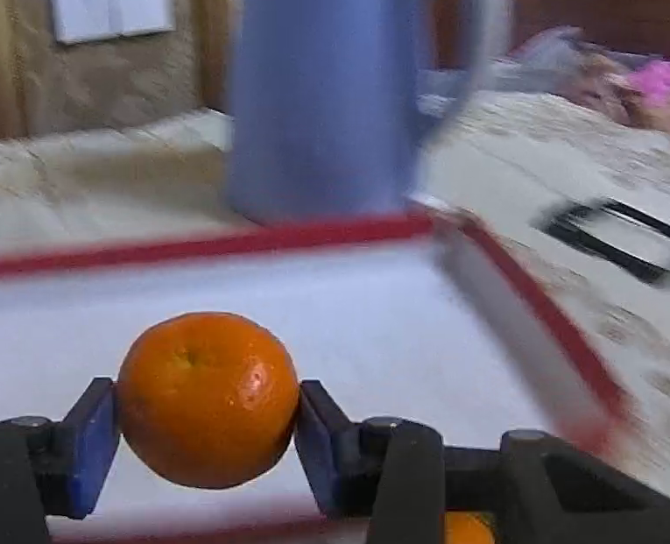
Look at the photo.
Prompt: Which lies at the greater depth: point (11, 178) or point (577, 166)?
Response: Point (577, 166).

Prompt: Point (82, 498) or point (461, 179): which one is farther away from the camera?
Response: Point (461, 179).

Prompt: For the log: distance between point (498, 102) and point (577, 166), in centimeters?
Response: 21.5 centimeters.

Prompt: Tell me which of point (294, 24) and point (498, 102) is more distant from the lens.
Response: Point (498, 102).

Prompt: Please estimate how far point (294, 24) lies from point (562, 193). (in centimeters)
Response: 29.3 centimeters.

Prompt: what is distance of point (562, 193) to the camera
(in centimeters)
Response: 55.7 centimeters.

